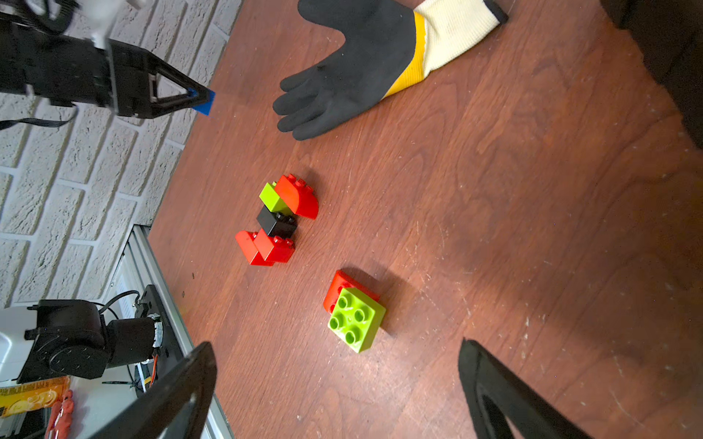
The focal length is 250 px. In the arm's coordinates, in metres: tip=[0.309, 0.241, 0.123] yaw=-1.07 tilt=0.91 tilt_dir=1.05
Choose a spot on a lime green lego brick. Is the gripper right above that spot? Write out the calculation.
Lime green lego brick: pixel (357, 316)
Where the gripper would land: (423, 324)
Error right in the image ~ -0.036 m
Error up in the image ~ 0.006 m
Image right, in the arm's axes = (cos(yaw), sin(yaw)) = (cos(-1.07), sin(-1.07)) = (0.480, -0.877)
Image up, in the arm's axes = (-sin(yaw), cos(yaw)) = (0.877, 0.480)
Move = error right * image right + error up * image up = -0.036 * (0.480, -0.877) + 0.006 * (0.877, 0.480) = (-0.012, 0.034) m
New position = tip + move = (0.309, 0.241) + (-0.012, 0.034) = (0.297, 0.275) m
Distance to move = sqrt((-0.012)**2 + 0.034**2) = 0.036 m
Lined up (within 0.02 m)? 0.036 >= 0.02, so no
